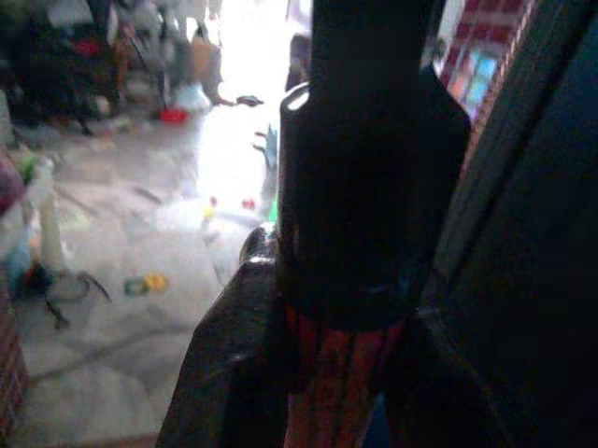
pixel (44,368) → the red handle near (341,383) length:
117.2 cm
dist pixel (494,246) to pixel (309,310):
89.5 cm
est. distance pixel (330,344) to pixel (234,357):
1.7 cm
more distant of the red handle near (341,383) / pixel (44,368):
pixel (44,368)
